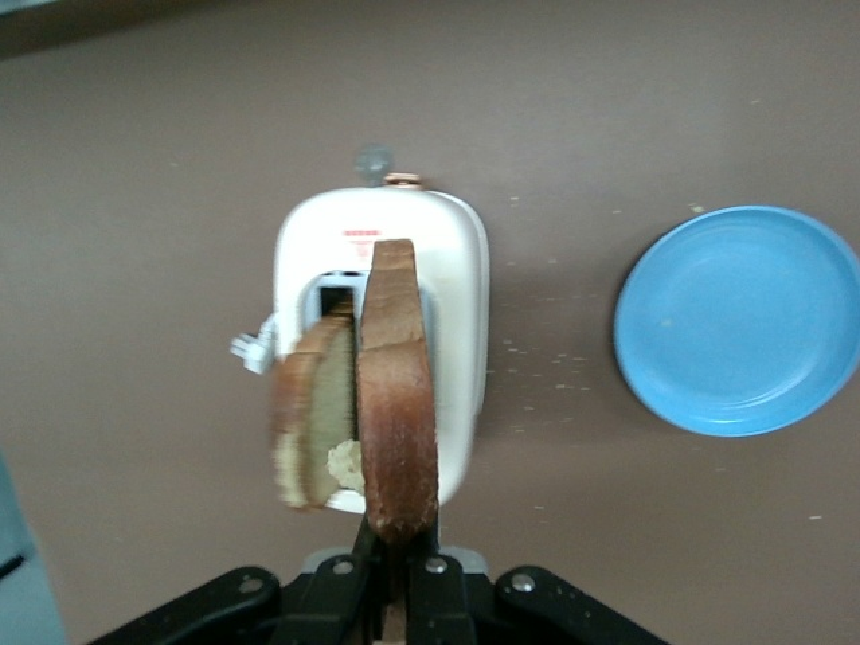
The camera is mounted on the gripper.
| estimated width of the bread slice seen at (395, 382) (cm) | 1.8 |
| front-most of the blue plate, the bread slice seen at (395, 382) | bread slice |
